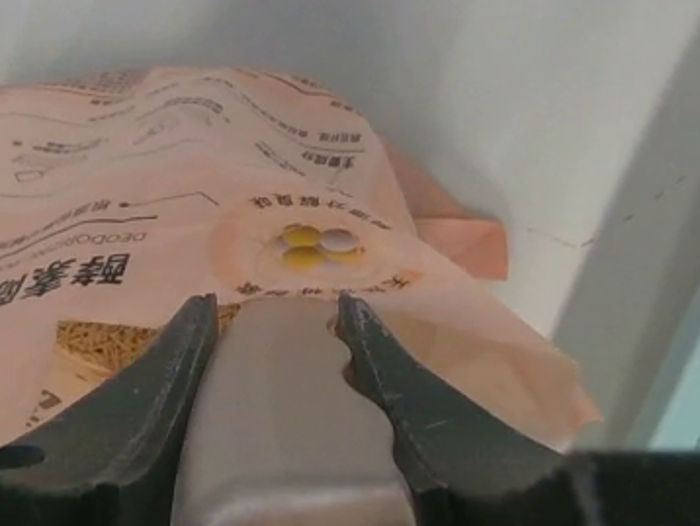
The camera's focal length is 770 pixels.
1. The spot at pixel (595, 53) is how far from the camera?
333 mm from the camera.
2. Camera-to-spot at pixel (329, 427) range?
Depth: 87 mm.
3. Estimate how far from the lens the spot at pixel (491, 433) is.
Roughly 85 mm.
4. Measure the straight-line distance from the spot at pixel (528, 90) to the spot at pixel (300, 311).
234 mm or so.
5. How far is the spot at pixel (300, 311) from where the picture was taken?
137 mm or so.
